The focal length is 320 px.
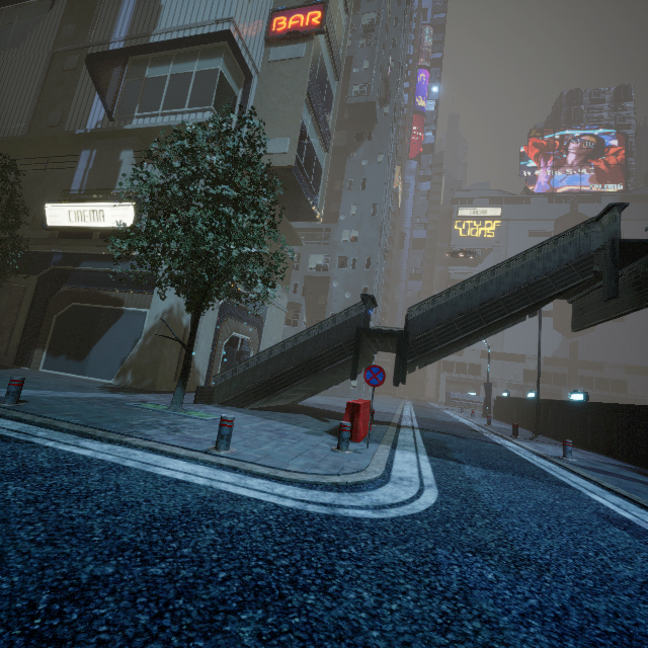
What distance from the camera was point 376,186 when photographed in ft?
113

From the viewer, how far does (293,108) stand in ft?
57.6

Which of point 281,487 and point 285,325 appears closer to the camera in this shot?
point 281,487

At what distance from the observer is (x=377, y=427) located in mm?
10992

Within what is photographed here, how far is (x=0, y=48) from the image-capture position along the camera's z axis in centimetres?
2145

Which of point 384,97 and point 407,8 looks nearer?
point 384,97

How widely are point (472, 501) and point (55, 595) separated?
469cm

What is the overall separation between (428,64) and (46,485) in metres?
104

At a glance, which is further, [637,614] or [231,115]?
[231,115]

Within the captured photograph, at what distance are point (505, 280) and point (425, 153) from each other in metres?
79.4

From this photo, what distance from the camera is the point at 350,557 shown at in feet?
8.91

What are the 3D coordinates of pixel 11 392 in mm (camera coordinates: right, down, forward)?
(-6421, 1405, 6660)

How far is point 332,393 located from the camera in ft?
103

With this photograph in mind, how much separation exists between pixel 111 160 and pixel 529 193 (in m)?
83.5

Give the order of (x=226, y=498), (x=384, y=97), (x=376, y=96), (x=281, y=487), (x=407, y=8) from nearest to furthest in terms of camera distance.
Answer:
(x=226, y=498)
(x=281, y=487)
(x=376, y=96)
(x=384, y=97)
(x=407, y=8)

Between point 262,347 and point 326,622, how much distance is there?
20.4 m

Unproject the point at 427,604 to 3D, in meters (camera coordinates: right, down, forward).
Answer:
(0.72, 1.94, 2.24)

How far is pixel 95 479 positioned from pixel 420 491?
4196mm

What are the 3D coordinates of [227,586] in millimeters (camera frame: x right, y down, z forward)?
(-641, 1741, 2146)

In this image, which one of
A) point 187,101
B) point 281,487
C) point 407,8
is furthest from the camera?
point 407,8

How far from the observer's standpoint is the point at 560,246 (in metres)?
9.78

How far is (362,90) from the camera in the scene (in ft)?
111

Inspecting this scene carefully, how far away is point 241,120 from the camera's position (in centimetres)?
925
